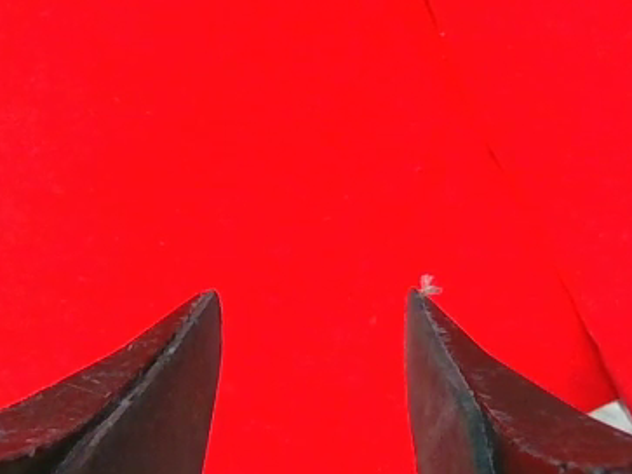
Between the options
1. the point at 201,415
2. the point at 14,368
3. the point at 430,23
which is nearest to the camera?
the point at 201,415

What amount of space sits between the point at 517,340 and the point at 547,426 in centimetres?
15.7

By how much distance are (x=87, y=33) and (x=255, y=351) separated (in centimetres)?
12.9

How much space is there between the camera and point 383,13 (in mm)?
234

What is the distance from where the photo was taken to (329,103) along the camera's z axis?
237 millimetres

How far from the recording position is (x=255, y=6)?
240mm

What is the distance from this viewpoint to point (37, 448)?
68 mm

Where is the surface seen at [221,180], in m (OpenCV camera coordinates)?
(-0.033, -0.020, 0.242)

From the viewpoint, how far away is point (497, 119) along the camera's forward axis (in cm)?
22.8

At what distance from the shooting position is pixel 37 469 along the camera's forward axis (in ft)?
0.205

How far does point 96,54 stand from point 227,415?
13.7 centimetres

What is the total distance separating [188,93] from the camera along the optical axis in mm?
244

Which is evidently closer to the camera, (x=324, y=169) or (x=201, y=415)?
(x=201, y=415)

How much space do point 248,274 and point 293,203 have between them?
0.097ft

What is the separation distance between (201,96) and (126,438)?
17.4 centimetres

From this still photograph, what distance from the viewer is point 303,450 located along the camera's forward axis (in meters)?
0.239

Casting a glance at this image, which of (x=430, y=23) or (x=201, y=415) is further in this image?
(x=430, y=23)

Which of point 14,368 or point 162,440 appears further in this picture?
point 14,368

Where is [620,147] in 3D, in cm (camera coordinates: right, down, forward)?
(10.0, -2.9, 22.1)

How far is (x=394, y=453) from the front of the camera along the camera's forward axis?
9.27 inches

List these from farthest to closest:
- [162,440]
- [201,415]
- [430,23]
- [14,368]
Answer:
1. [14,368]
2. [430,23]
3. [201,415]
4. [162,440]

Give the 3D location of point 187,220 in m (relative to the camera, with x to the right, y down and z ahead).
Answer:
(-0.046, -0.006, 0.244)

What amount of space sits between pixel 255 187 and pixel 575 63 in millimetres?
116
